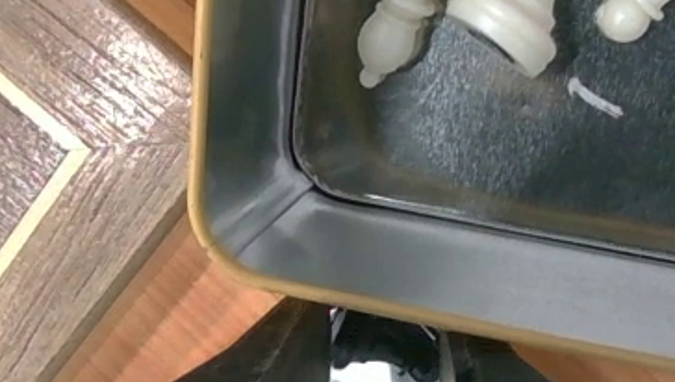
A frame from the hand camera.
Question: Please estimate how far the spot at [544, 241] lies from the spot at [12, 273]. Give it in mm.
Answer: roughly 99 mm

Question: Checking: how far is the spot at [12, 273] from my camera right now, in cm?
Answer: roughly 15.3 cm

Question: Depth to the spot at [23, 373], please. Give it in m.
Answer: roughly 0.158 m

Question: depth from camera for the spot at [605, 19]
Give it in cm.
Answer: roughly 13.5 cm

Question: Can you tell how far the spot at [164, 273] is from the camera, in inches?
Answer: roughly 6.9 in

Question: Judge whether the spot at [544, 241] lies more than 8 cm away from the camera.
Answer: yes

